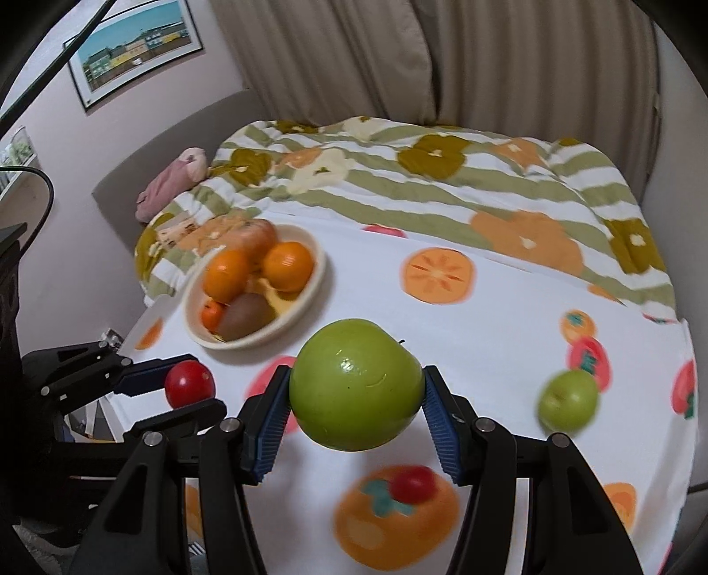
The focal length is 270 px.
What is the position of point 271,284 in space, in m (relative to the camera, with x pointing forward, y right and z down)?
(0.295, -0.093, -0.020)

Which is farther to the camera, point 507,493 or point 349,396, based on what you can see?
point 349,396

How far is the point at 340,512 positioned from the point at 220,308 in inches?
9.65

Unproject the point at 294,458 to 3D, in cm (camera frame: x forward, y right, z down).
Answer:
(20.3, -5.2, 13.4)

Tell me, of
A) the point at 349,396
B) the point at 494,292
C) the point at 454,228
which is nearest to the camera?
the point at 349,396

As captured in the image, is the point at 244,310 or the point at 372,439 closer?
the point at 372,439

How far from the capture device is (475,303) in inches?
10.14

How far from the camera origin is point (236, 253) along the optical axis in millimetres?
281

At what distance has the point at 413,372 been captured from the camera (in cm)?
9.7

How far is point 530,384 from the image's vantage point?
19.5 cm

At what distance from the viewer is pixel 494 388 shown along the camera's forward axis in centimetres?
20.3

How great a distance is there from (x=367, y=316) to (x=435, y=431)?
193 mm

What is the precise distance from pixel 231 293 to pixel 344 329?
0.703 ft

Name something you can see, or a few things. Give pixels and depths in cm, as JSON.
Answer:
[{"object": "bed", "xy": [487, 336], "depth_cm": 23.4}]

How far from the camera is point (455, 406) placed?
0.084 m

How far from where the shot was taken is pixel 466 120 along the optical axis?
941 mm

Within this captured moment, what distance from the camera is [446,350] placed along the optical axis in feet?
0.775

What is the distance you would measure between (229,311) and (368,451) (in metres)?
0.193
